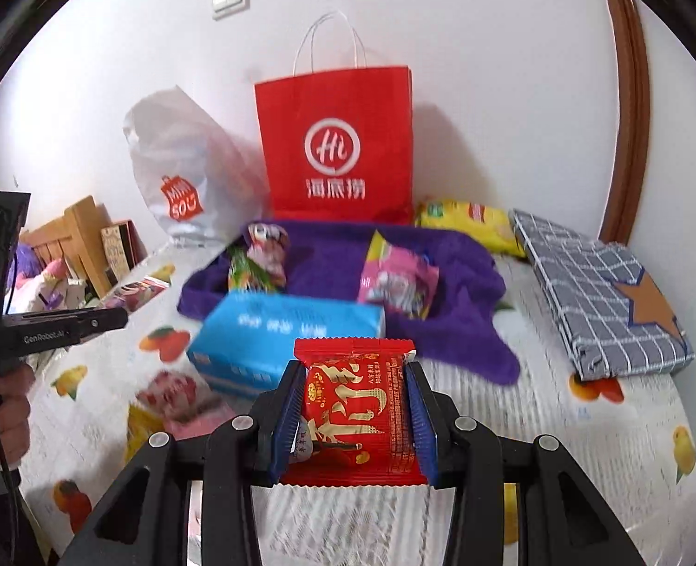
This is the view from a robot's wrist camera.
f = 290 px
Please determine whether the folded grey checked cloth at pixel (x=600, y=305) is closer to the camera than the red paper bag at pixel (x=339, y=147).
yes
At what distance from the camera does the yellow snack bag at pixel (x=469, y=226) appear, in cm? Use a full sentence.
The range from the camera to the yellow snack bag at pixel (x=469, y=226) is 41 cm.
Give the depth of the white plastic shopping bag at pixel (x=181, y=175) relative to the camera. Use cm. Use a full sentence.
In camera coordinates, the white plastic shopping bag at pixel (x=181, y=175) has a depth of 39 cm.
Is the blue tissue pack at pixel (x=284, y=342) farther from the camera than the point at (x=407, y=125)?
no
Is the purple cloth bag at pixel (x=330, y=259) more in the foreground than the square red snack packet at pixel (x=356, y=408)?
no
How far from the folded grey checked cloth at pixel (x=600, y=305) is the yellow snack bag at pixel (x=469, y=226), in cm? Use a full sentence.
Between the yellow snack bag at pixel (x=469, y=226) and the folded grey checked cloth at pixel (x=600, y=305), the distance is 23 cm.
